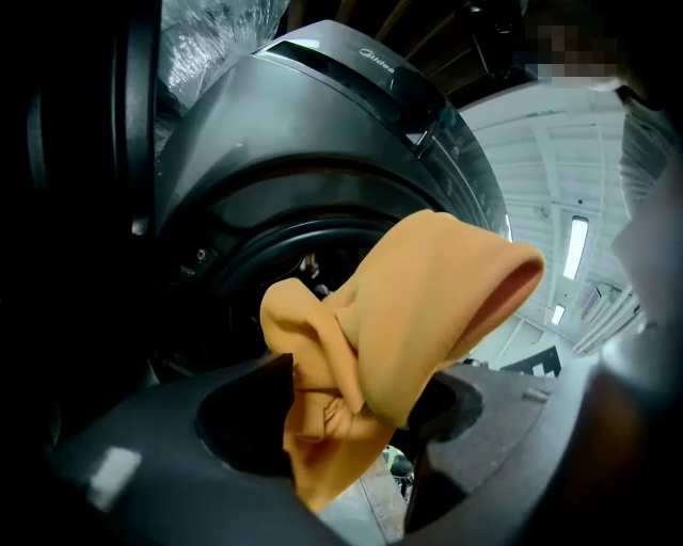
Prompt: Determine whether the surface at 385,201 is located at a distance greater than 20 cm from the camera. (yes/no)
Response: no

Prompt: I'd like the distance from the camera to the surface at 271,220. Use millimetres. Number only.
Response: 122

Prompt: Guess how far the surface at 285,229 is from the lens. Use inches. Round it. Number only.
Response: 5

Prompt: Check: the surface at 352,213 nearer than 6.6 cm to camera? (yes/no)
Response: no

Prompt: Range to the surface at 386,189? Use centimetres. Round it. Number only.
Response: 14

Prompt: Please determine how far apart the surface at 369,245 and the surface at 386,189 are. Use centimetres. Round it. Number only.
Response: 6

